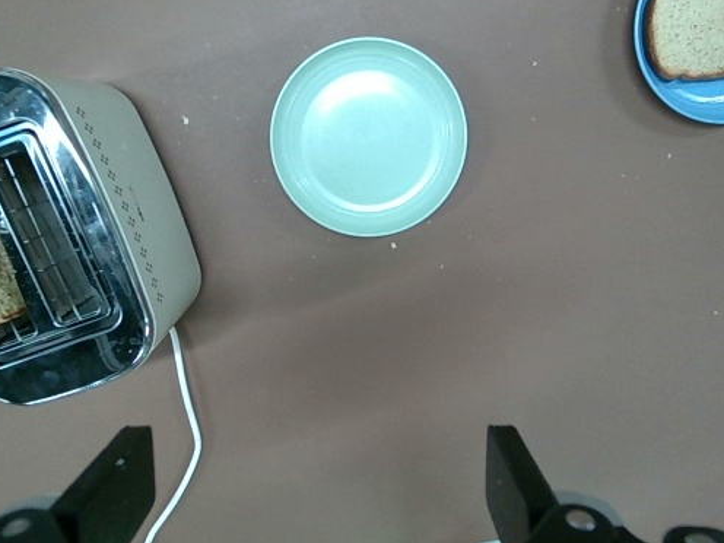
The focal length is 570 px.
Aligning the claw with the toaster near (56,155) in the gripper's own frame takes 209 millimeters to the left and 90 millimeters up.
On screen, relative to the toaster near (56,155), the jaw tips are lower.
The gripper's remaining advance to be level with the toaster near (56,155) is 252 millimeters.
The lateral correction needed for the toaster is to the left.
